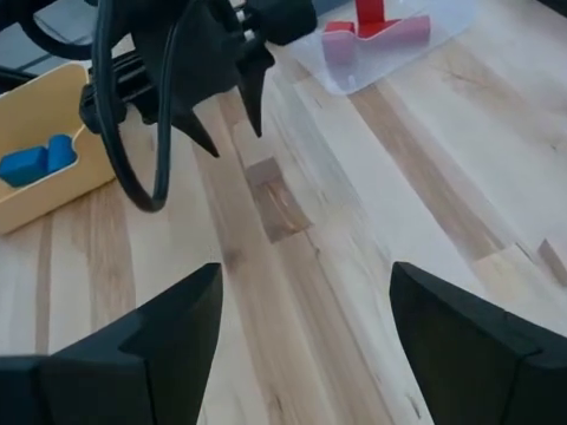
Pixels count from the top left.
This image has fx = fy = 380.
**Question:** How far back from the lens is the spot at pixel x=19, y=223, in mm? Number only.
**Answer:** 419

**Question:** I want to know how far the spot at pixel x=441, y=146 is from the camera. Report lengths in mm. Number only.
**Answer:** 348

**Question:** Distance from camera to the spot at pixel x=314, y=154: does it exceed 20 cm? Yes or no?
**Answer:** yes

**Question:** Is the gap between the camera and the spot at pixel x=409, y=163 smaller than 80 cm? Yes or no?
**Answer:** yes

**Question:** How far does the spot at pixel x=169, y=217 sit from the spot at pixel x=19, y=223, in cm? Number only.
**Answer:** 18.6

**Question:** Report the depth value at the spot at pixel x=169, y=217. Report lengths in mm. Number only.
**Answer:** 383

